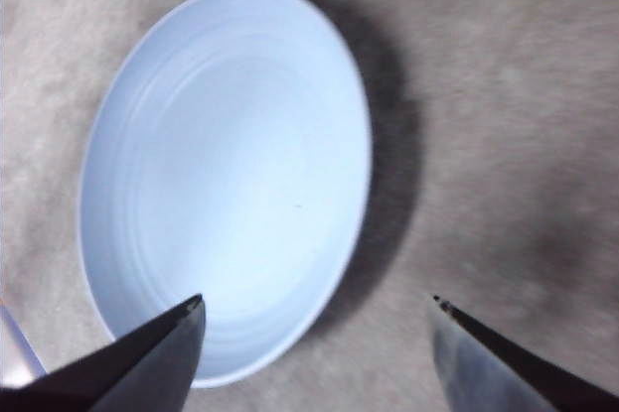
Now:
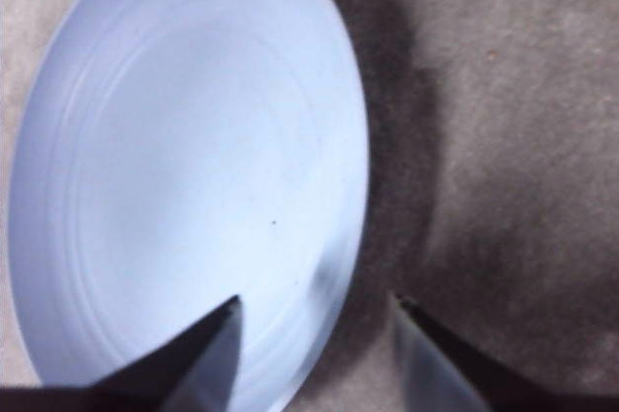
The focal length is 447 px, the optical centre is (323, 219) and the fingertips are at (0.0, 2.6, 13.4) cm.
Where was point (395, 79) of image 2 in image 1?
[391, 106]
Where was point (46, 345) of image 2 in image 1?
[108, 298]
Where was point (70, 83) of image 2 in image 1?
[137, 94]
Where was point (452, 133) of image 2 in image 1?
[429, 145]
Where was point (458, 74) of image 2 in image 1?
[435, 105]
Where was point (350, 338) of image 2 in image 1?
[352, 291]
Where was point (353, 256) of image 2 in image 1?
[356, 231]
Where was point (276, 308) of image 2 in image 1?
[296, 270]
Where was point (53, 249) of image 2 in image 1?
[115, 223]
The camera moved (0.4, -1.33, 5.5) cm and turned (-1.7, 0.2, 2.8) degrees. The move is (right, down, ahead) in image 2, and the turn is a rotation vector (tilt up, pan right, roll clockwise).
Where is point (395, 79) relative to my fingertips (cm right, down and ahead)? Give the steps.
Same point in image 1: (391, 106)
Lens distortion: small
With the camera's turn undone = (391, 106) rotated by (1.7, -0.2, -2.8) degrees = (384, 89)
Shift in x = 384 - 395 = -11 px
Pixels from centre = 384 - 323 = 61 px
Depth = (focal length * move right - pixels from centre * move ahead) / shift = (447 * 0.4 - 61 * 5.5) / (-11) = (178.8 - 335.5) / (-11) = -156.7 / (-11) = 14.2 cm
Right of the camera = (x - centre x) * depth / focal length = (395 - 323) * 14.2 / 447 = 2.3 cm
Down from the camera = (y - centre y) * depth / focal length = (79 - 219) * 14.2 / 447 = -4.4 cm
From the fingertips = (right, down, depth) - fingertips = (2.3, -4.4, 14.2) - (0.0, 2.6, 13.4) = (2.3, -7.0, 0.8) cm
Between the fingers? no
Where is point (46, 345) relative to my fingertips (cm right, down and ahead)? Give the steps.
Same point in image 1: (108, 298)
Lens distortion: small
With the camera's turn undone = (108, 298) rotated by (1.7, -0.2, -2.8) degrees = (111, 295)
Shift in x = 111 - 46 = 65 px
Pixels from centre = 111 - 323 = -212 px
Depth = (focal length * move right - pixels from centre * move ahead) / shift = (447 * 0.4 - (-212) * 5.5) / 65 = (178.8 - (-1166)) / 65 = 1344.8 / 65 = 20.7 cm
Right of the camera = (x - centre x) * depth / focal length = (46 - 323) * 20.7 / 447 = -12.8 cm
Down from the camera = (y - centre y) * depth / focal length = (345 - 219) * 20.7 / 447 = 5.8 cm
From the fingertips = (right, down, depth) - fingertips = (-12.8, 5.8, 20.7) - (0.0, 2.6, 13.4) = (-12.8, 3.2, 7.3) cm
Between the fingers? no
